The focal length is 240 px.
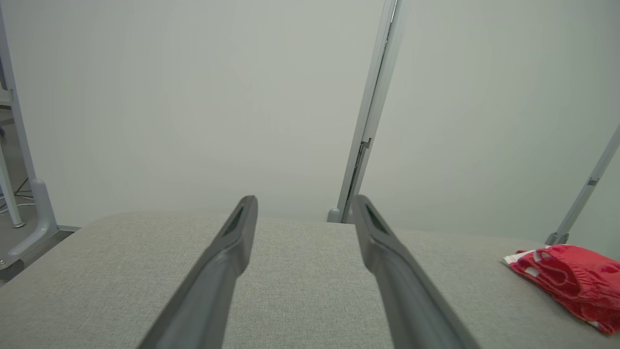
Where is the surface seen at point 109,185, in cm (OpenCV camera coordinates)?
(-64.9, -0.1, 74.9)

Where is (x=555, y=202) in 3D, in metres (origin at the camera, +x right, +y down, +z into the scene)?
(1.048, 0.070, 0.963)

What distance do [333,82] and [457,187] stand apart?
611 millimetres

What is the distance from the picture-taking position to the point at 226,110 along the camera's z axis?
0.700 m

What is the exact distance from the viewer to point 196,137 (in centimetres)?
72.1

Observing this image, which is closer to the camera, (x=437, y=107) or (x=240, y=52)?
(x=240, y=52)

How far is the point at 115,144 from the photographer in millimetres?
703

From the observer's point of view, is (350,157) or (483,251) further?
(350,157)

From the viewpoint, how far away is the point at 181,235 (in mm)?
393

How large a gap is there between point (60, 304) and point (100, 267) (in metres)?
0.062

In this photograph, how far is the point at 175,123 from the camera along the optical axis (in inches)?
27.55

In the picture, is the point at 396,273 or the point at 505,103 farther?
the point at 505,103

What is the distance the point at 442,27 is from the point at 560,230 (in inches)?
41.47

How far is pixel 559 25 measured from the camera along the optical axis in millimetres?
693

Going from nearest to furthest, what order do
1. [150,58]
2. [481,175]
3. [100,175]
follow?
[150,58], [100,175], [481,175]

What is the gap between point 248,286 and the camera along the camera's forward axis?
0.307m

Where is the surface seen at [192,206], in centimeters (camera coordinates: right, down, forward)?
(-39.9, 7.1, 80.2)

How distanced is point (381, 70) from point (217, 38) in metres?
0.472

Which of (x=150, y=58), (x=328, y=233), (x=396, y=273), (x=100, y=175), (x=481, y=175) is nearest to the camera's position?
(x=396, y=273)

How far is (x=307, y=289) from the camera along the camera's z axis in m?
0.314

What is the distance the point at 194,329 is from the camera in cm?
5.3

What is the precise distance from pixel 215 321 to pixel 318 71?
0.726m

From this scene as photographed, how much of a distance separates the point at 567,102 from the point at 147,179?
146.8 centimetres
